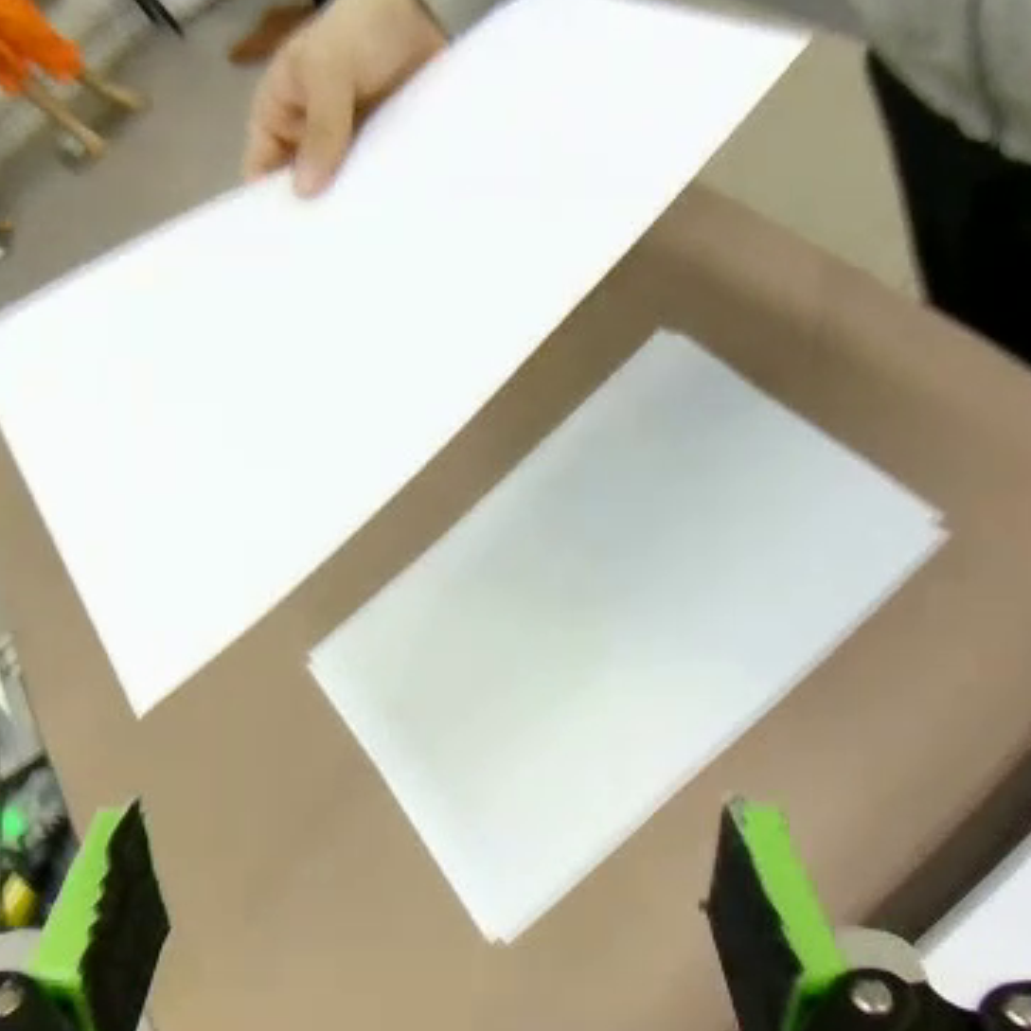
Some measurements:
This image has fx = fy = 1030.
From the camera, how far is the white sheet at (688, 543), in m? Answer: 0.523
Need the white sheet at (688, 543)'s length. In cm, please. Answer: 29.5
